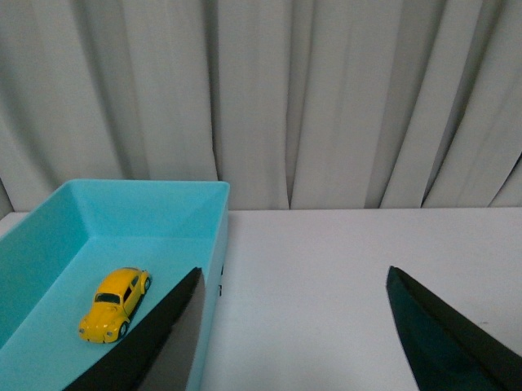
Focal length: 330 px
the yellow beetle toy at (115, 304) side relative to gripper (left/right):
Left.
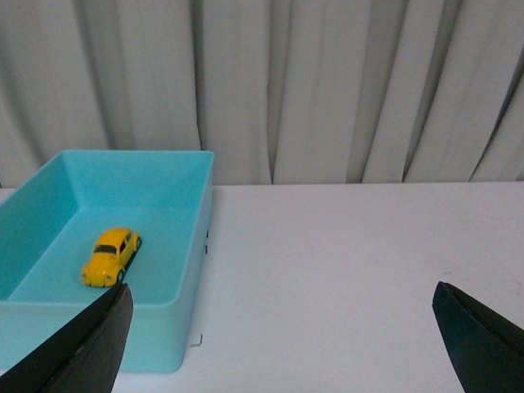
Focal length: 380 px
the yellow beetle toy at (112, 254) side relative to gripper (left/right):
Left.
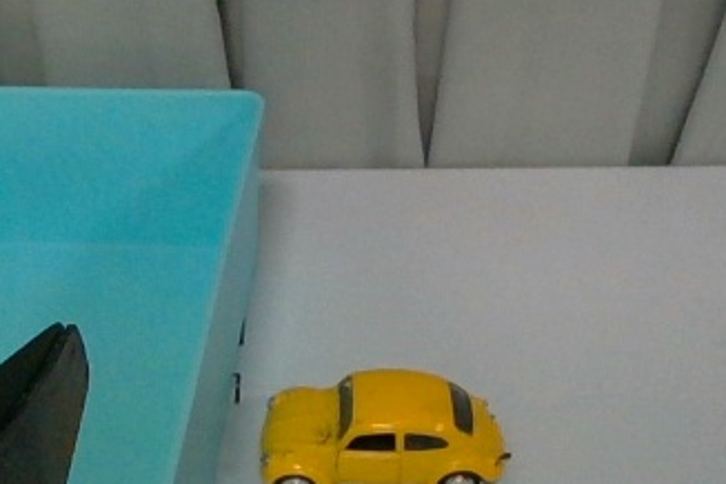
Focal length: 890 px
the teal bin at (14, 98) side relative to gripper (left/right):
Left.
